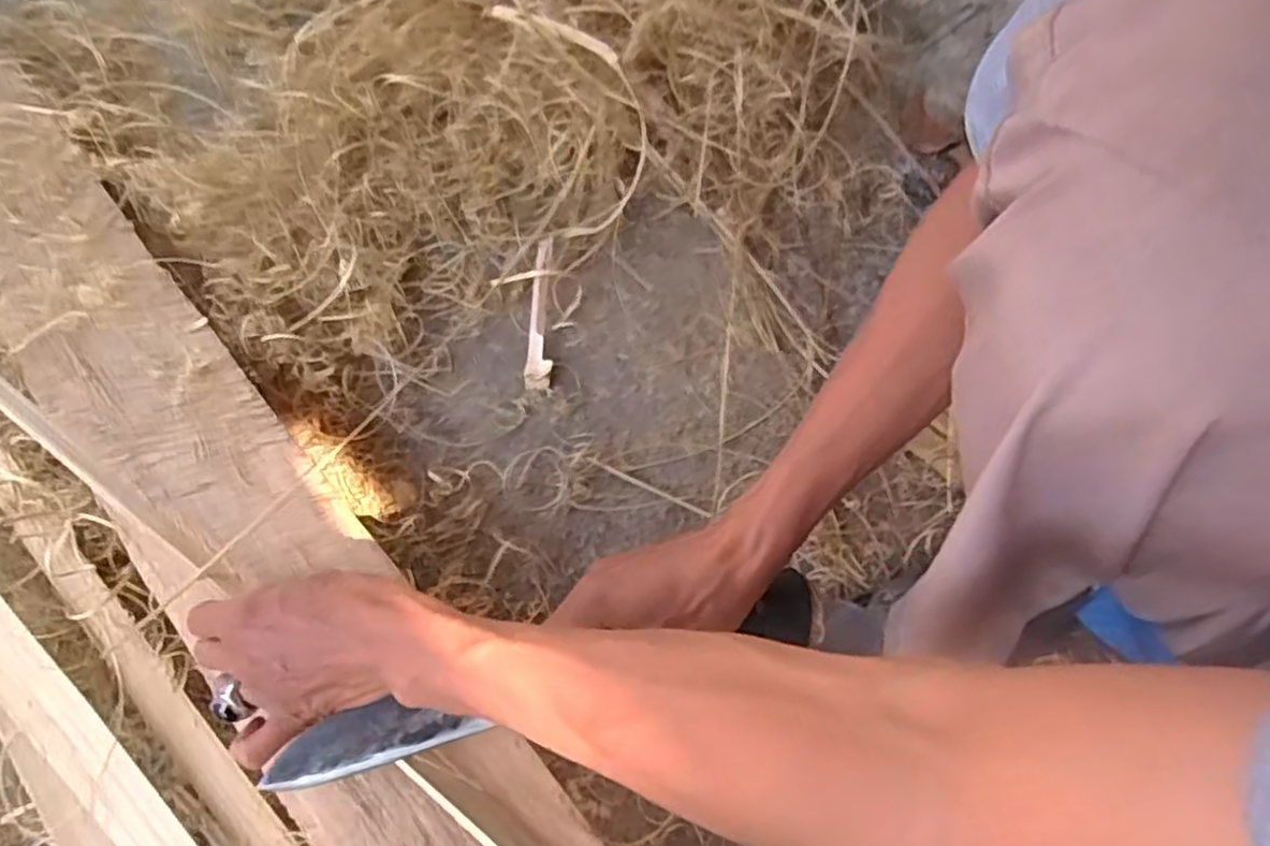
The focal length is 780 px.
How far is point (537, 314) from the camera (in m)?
0.621
